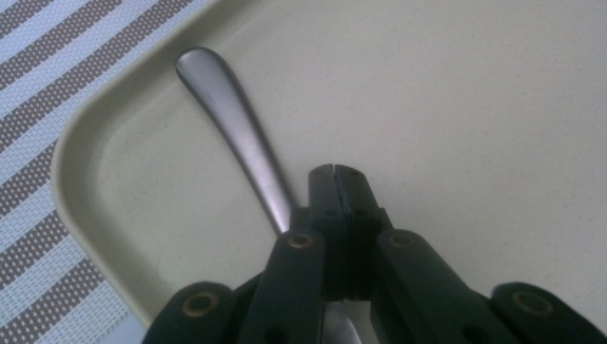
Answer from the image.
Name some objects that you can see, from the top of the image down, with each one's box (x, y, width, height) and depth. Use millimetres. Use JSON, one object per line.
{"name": "beige plastic tray", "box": [52, 0, 555, 331], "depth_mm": 122}
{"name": "silver metal spoon", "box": [176, 47, 185, 297], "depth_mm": 121}

